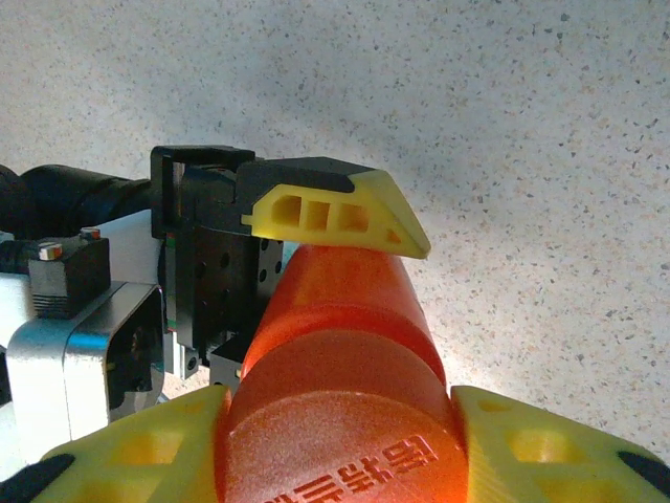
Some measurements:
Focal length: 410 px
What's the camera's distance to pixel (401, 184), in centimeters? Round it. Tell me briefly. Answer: Relative to the camera, pixel (401, 184) sits at a depth of 28 centimeters.
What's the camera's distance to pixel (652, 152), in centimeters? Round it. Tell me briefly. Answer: Relative to the camera, pixel (652, 152) sits at a depth of 21 centimeters.
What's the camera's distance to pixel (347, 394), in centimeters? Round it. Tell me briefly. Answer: Relative to the camera, pixel (347, 394) sits at a depth of 7 centimeters.
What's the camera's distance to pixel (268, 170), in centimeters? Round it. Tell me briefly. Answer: Relative to the camera, pixel (268, 170) sits at a depth of 14 centimeters.
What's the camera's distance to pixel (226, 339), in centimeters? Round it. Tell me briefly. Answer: Relative to the camera, pixel (226, 339) sits at a depth of 18 centimeters.
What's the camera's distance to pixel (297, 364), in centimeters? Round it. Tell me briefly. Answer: Relative to the camera, pixel (297, 364) sits at a depth of 8 centimeters.
